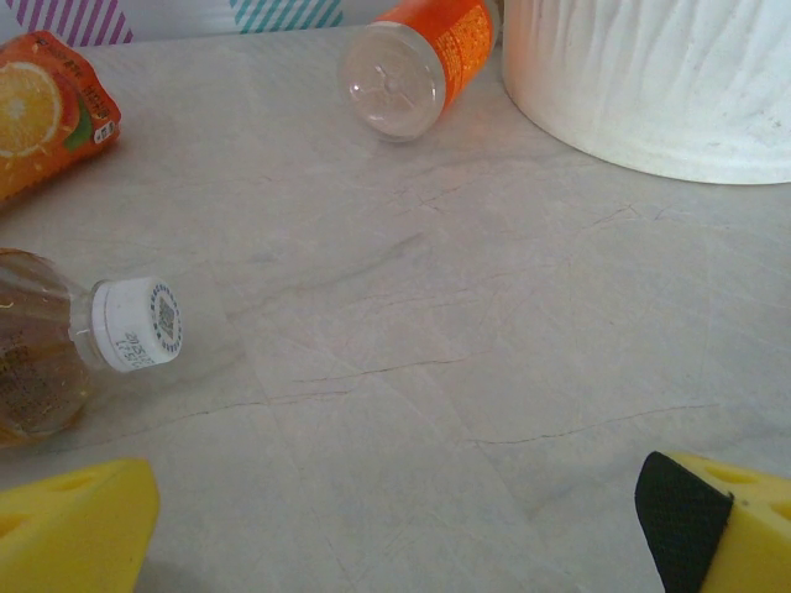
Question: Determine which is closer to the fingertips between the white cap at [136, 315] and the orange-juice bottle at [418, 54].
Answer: white cap

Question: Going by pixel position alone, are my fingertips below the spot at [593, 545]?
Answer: no

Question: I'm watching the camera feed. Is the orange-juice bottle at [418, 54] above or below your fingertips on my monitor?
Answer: above

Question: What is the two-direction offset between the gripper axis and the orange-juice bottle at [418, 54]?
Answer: right by 0.011 m and up by 0.075 m

